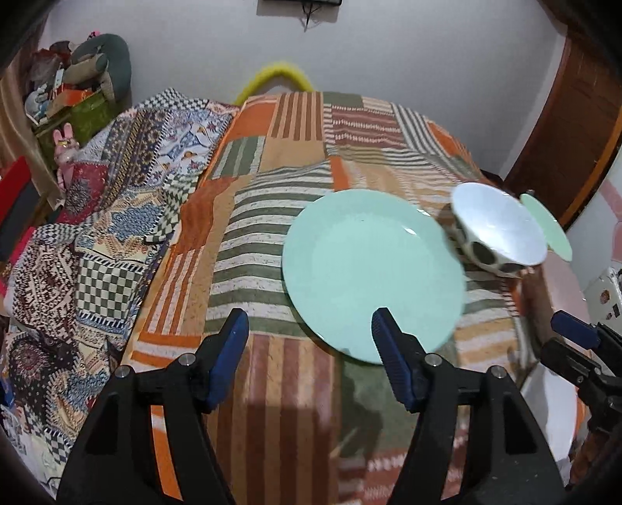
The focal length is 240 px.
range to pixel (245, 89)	43 in
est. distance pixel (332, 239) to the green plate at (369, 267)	2 in
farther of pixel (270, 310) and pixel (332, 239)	Pixel (332, 239)
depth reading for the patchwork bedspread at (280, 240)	9 in
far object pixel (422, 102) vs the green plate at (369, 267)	Pixel (422, 102)
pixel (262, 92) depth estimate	44 in
